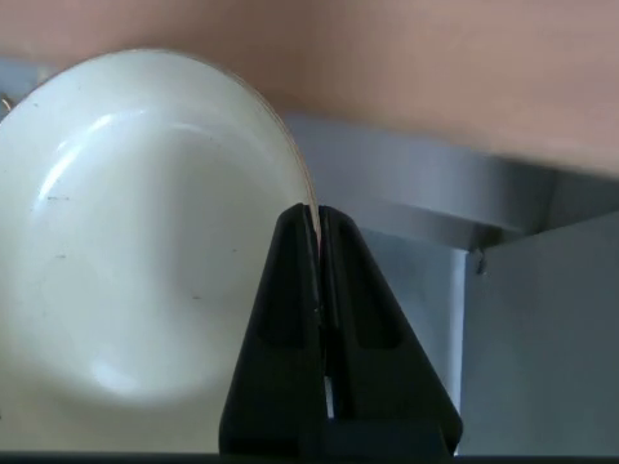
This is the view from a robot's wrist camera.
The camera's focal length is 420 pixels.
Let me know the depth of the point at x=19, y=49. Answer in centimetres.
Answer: 21 cm
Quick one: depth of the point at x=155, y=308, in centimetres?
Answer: 18 cm
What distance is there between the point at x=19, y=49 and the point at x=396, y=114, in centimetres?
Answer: 19 cm
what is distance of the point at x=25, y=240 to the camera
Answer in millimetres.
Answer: 178 mm
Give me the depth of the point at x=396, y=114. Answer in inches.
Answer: 7 in
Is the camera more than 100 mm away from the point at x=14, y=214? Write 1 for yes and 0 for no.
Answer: 1
